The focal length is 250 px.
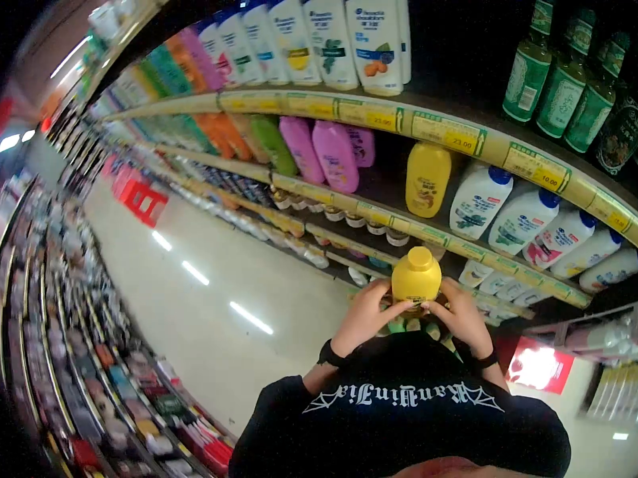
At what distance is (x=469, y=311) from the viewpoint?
30.8 cm

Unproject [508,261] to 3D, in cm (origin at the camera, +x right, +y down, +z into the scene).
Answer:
(38.0, 4.7, 38.3)

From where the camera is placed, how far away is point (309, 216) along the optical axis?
2.839ft

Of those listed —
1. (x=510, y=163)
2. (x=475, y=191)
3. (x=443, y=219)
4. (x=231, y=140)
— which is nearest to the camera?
(x=510, y=163)

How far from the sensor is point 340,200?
55.5 centimetres

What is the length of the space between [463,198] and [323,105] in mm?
265

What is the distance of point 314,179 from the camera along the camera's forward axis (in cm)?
56.6

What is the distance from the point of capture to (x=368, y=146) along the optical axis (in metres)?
0.50

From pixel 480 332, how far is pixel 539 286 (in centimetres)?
25.4

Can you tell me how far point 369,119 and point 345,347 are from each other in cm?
32.9

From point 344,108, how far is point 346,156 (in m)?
0.16

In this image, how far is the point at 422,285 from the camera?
12.19 inches

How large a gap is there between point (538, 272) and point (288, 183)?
2.078 feet

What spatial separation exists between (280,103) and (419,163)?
0.24 metres

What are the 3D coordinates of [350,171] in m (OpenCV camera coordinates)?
(0.061, -0.138, 0.480)

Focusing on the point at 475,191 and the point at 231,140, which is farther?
the point at 231,140

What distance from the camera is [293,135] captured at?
452 mm

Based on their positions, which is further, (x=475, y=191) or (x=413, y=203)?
(x=413, y=203)

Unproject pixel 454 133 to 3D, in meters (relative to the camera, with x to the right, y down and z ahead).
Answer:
(0.152, -0.123, 0.230)

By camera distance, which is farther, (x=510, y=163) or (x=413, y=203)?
(x=413, y=203)

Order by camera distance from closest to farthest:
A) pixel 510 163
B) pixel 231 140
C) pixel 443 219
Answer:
pixel 510 163 < pixel 443 219 < pixel 231 140

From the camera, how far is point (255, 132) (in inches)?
20.98

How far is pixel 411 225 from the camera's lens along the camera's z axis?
19.06 inches
